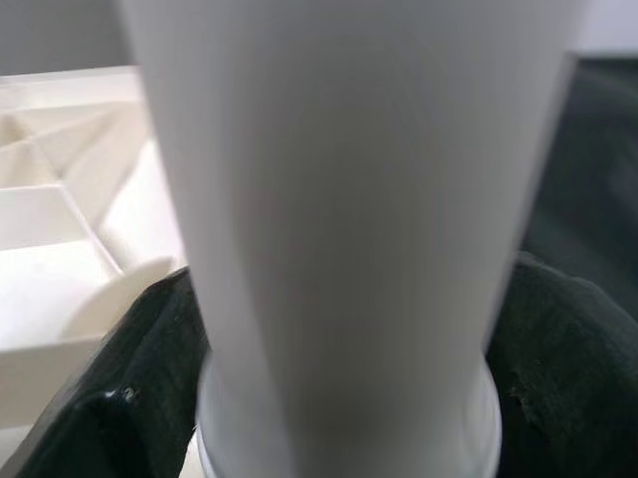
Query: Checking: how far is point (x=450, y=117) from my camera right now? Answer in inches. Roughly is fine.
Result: 2
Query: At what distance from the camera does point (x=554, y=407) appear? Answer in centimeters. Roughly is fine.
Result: 6
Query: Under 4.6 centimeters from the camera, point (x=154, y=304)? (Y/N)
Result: N
